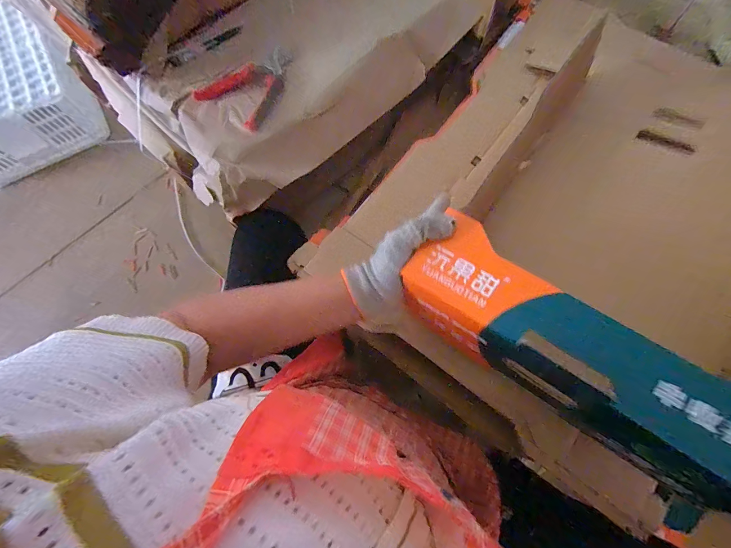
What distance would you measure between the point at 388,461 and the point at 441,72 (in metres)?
0.600

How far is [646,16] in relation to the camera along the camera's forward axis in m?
0.637

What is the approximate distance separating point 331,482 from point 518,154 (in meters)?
0.463

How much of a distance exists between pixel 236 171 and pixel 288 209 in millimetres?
88

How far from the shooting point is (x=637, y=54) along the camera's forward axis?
0.521m

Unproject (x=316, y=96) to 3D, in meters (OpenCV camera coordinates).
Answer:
(-0.075, -0.270, 0.480)

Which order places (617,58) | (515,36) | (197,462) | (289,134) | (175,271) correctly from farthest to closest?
(175,271), (515,36), (617,58), (289,134), (197,462)

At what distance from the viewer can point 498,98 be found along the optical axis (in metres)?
0.542

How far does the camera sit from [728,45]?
604 mm

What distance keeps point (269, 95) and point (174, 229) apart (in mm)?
630

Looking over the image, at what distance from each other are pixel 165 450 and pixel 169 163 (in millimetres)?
718

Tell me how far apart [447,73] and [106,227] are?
101.8 centimetres

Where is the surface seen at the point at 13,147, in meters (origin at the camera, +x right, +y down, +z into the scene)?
(-1.059, -0.381, 0.953)

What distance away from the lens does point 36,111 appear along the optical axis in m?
0.925

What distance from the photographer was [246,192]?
447 mm

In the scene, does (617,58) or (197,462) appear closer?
(197,462)

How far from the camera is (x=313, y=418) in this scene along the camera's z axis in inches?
7.81

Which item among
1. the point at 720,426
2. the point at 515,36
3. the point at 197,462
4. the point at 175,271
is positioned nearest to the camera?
the point at 197,462

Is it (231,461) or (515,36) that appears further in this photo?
(515,36)

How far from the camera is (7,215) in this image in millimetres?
978

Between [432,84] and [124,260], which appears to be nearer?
[432,84]

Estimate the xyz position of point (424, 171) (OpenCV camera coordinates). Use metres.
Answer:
(0.093, -0.161, 0.496)

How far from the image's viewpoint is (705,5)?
0.591 metres
